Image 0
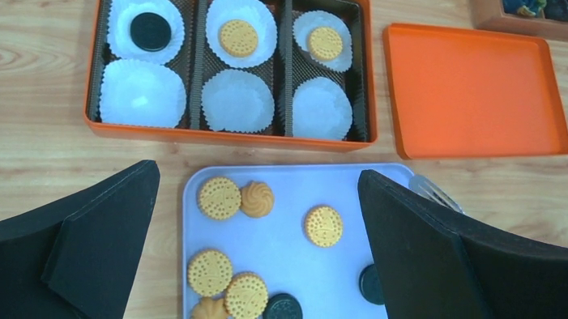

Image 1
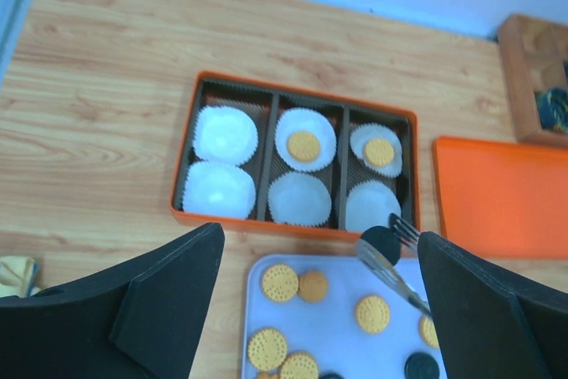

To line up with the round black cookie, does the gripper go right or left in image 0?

left

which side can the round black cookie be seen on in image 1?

right

